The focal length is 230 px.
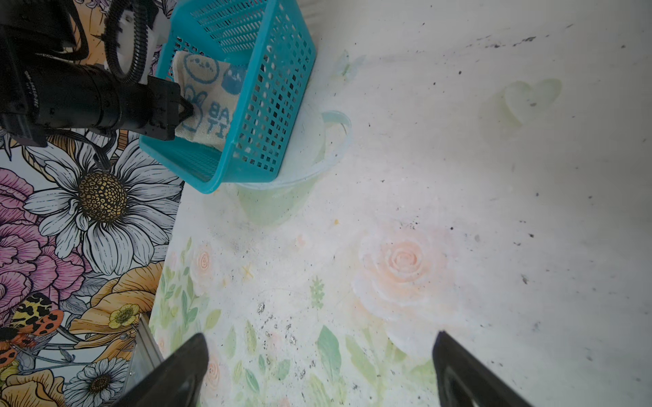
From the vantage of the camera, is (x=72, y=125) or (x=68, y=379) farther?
(x=68, y=379)

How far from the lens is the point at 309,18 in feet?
1.147

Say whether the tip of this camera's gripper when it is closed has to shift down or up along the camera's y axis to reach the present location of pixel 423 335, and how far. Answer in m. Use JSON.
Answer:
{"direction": "down", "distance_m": 0.049}

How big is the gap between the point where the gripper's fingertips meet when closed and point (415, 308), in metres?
0.148

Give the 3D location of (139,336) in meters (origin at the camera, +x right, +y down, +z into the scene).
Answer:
(-0.467, 0.293, 0.591)

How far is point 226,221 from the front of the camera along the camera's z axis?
414 mm

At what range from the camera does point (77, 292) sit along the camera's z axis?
497 millimetres

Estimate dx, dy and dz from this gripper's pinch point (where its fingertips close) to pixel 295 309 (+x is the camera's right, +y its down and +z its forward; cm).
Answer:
(-3.0, 6.2, 19.8)

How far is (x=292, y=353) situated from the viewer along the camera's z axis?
0.286 m

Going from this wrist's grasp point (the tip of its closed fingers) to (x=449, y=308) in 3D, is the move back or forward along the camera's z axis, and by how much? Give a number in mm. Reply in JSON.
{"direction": "forward", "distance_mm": 99}

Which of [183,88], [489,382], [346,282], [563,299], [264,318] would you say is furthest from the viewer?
[183,88]

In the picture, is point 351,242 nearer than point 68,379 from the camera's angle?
Yes

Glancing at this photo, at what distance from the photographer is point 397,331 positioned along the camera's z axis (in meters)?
0.216

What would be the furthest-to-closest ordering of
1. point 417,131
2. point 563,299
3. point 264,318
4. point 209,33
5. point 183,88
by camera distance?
point 209,33
point 183,88
point 264,318
point 417,131
point 563,299

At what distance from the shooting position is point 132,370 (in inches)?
23.42

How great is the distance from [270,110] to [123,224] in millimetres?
480

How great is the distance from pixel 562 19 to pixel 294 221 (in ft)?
0.976

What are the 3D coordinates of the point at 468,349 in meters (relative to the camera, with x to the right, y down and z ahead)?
(0.118, 0.100, 0.182)

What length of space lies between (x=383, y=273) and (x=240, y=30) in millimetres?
426

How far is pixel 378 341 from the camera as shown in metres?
0.225

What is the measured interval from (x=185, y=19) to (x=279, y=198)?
0.379 m

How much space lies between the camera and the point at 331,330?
0.846ft

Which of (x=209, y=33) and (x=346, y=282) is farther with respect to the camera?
(x=209, y=33)

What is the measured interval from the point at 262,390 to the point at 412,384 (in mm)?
209

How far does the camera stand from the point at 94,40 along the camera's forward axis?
426 millimetres

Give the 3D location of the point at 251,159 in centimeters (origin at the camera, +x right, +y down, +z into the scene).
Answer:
(-8.7, -6.5, 28.9)

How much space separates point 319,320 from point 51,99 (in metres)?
0.316
